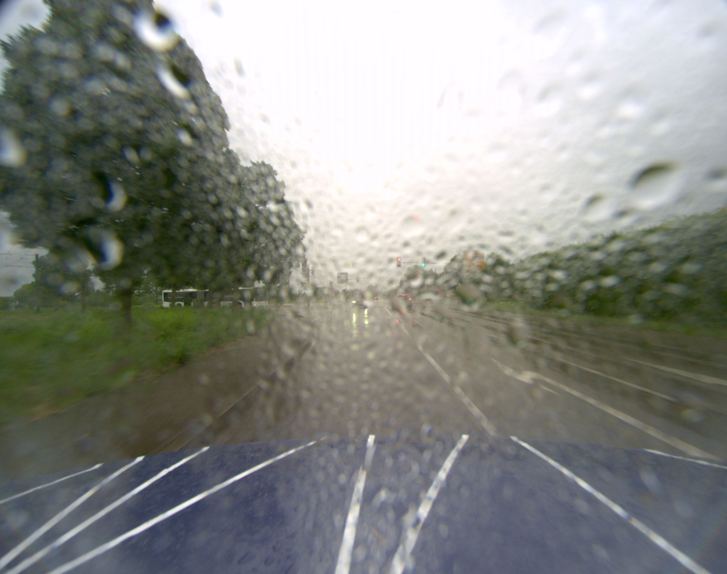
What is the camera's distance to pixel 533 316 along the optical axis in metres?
16.1

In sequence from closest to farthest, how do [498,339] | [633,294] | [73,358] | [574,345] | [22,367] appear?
[22,367]
[73,358]
[498,339]
[633,294]
[574,345]

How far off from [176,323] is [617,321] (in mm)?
19369

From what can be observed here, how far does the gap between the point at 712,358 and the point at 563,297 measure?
24.3ft

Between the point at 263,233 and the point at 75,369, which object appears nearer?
the point at 75,369

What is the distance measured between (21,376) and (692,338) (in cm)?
1605

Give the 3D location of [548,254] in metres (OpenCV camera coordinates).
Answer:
(11.69, -2.02, 17.17)

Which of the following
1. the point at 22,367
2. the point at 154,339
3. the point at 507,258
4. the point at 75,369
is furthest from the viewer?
the point at 507,258

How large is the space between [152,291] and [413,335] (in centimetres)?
9105

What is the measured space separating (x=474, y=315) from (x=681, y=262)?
11253mm

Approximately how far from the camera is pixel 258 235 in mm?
16232

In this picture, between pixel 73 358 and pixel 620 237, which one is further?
pixel 620 237

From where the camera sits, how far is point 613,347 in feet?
26.3

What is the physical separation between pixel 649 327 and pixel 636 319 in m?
1.51

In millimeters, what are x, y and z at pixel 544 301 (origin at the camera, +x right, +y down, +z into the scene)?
(12066, 996, 18019)

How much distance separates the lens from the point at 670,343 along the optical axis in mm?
8204

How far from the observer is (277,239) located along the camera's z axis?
16.1m

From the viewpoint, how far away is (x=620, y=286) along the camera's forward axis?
11627 mm

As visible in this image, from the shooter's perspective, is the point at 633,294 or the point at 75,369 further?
the point at 633,294

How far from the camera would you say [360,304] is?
32793 mm

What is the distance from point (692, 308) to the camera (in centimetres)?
896

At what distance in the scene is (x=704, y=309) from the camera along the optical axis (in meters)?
8.56

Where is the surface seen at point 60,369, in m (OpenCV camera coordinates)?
(-5.59, 1.53, 5.24)
